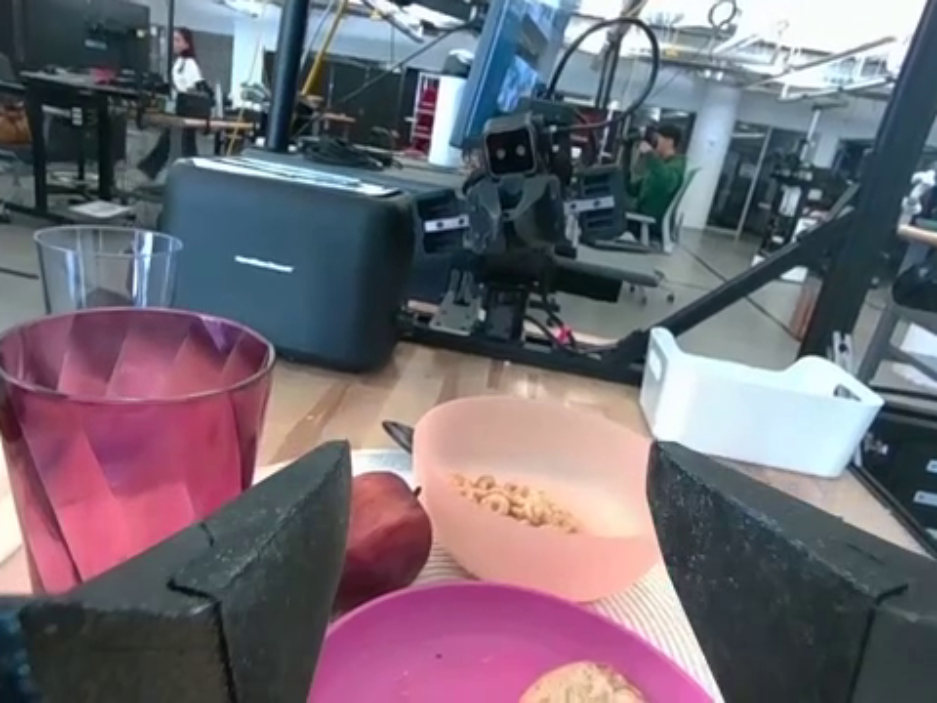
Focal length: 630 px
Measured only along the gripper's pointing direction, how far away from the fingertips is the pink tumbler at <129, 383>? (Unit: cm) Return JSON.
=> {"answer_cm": 13.5}
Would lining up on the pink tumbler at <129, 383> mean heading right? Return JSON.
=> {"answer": false}
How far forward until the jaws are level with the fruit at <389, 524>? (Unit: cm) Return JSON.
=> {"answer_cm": 17.4}
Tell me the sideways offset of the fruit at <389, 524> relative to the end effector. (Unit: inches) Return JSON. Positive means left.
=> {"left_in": 1.5}
